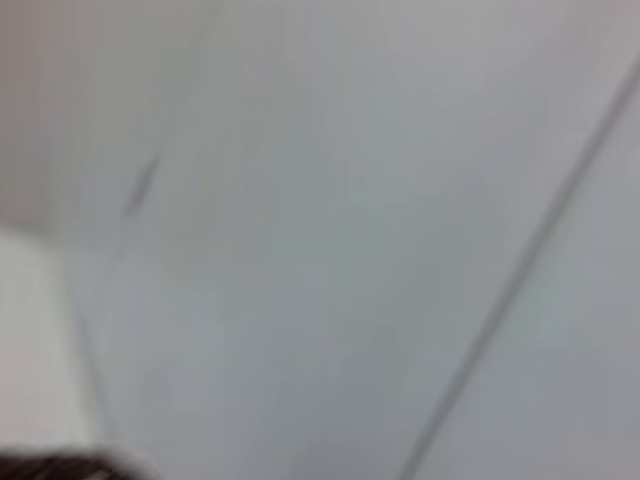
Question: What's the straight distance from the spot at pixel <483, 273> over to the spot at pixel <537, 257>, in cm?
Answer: around 2.6 cm

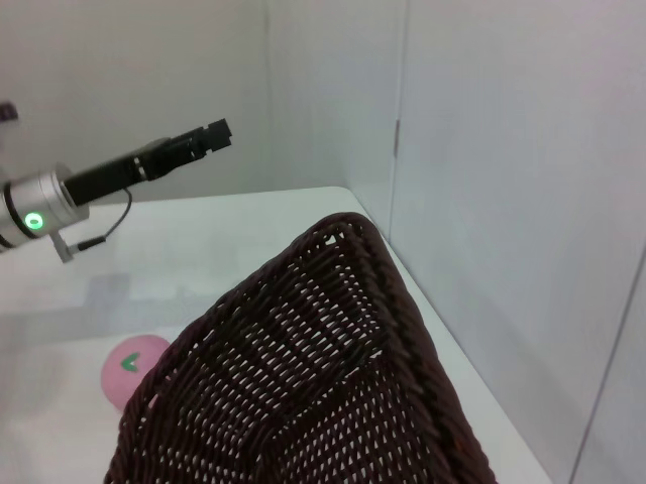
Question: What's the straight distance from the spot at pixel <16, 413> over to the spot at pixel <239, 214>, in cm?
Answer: around 42.7 cm

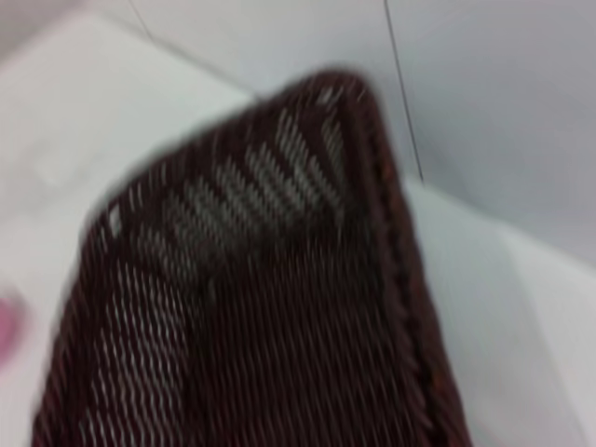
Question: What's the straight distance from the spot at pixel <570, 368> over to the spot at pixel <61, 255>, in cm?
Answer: around 44.2 cm

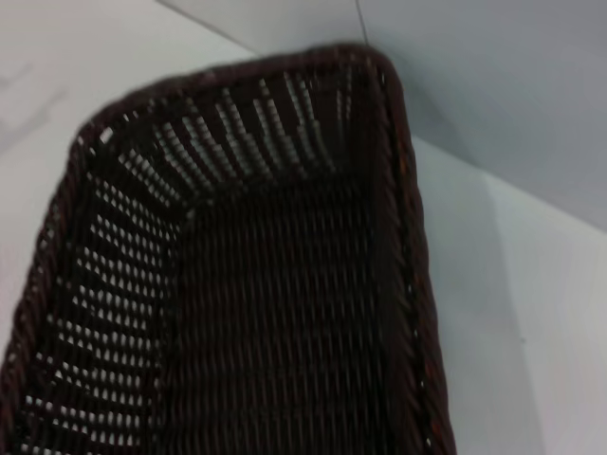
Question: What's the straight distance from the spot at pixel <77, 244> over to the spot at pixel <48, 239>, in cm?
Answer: around 2.1 cm

